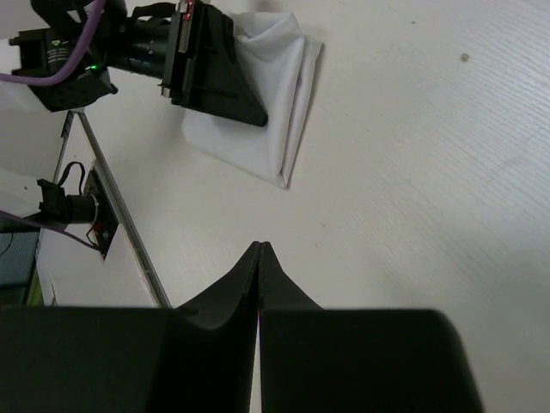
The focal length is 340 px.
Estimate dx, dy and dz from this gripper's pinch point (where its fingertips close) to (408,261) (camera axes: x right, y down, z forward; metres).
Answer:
(0.116, 0.024, 0.127)

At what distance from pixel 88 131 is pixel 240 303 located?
87.7cm

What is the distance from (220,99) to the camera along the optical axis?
1.141 ft

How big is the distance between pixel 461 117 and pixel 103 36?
1.099 ft

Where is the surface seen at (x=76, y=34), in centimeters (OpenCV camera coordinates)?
(-19.1, -17.0, 32.1)

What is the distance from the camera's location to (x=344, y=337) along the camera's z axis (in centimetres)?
3.2

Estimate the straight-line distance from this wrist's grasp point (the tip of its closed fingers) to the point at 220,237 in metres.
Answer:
0.306

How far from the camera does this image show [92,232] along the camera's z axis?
74.2 cm

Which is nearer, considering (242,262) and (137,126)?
(242,262)

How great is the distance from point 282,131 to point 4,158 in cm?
89.0

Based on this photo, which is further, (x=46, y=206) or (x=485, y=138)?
(x=46, y=206)

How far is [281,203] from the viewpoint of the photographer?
373 mm

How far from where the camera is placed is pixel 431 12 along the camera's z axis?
267mm

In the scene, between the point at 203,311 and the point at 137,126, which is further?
the point at 137,126

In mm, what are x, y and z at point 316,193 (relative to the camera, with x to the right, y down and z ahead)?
(42, -19, 341)

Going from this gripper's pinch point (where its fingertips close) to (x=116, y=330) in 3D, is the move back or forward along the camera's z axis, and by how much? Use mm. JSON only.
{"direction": "back", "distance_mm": 117}

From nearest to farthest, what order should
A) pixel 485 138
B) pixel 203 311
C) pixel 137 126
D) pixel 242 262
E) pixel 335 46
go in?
1. pixel 203 311
2. pixel 242 262
3. pixel 485 138
4. pixel 335 46
5. pixel 137 126

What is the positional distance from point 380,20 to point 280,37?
10.3cm

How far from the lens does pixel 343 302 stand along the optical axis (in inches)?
12.56

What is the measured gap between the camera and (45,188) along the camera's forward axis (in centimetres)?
62.4

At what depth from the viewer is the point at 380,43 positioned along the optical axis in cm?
29.6

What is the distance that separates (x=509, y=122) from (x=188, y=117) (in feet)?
1.282

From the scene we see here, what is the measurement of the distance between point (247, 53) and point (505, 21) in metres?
0.243

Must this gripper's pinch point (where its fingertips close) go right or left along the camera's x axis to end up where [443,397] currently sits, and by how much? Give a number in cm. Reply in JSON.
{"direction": "right", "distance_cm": 2.1}

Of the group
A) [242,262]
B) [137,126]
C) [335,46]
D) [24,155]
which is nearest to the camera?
[242,262]

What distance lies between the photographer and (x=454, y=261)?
0.253m

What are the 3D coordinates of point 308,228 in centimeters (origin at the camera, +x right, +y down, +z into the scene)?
(3.4, 1.7, 34.8)
